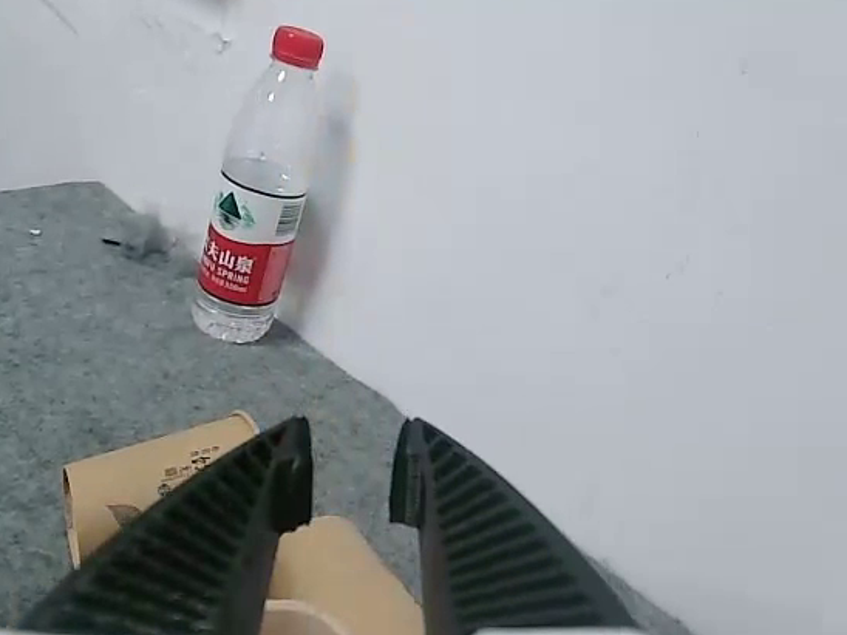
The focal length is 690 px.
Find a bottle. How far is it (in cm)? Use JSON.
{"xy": [252, 206], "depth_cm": 50.5}
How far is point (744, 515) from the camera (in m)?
0.405
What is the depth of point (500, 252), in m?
0.473
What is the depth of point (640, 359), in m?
0.426
